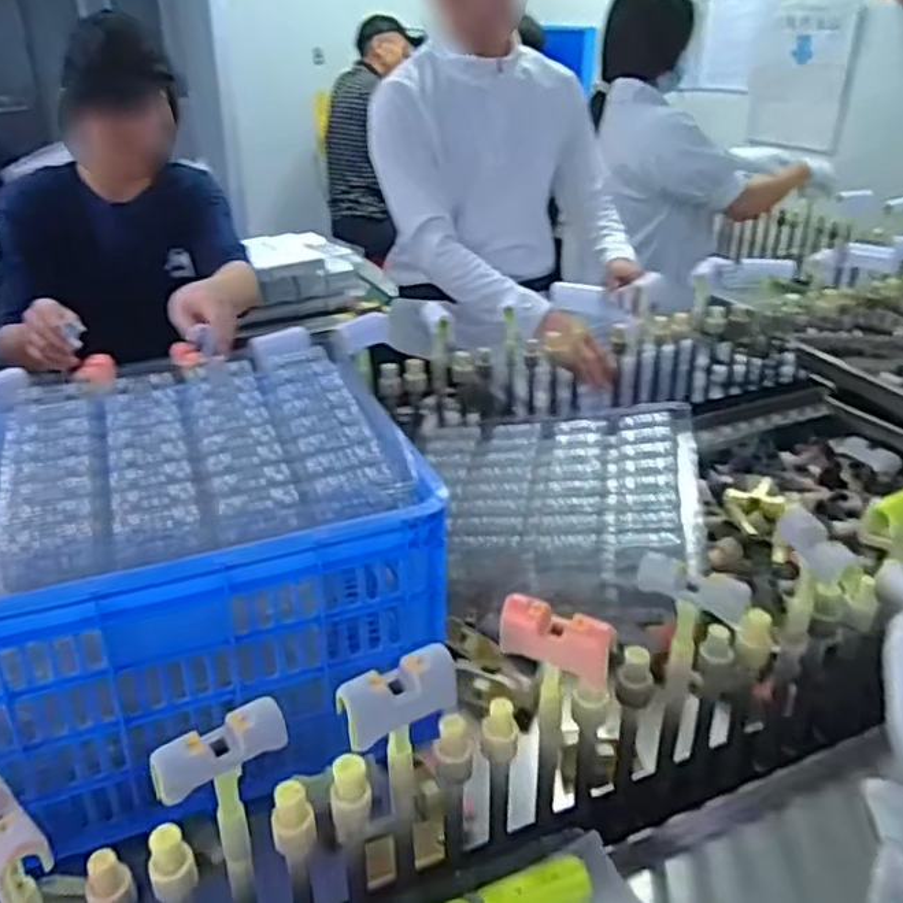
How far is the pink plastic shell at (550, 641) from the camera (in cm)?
54.3
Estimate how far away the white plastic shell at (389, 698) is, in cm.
49.8
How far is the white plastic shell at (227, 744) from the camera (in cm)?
45.9
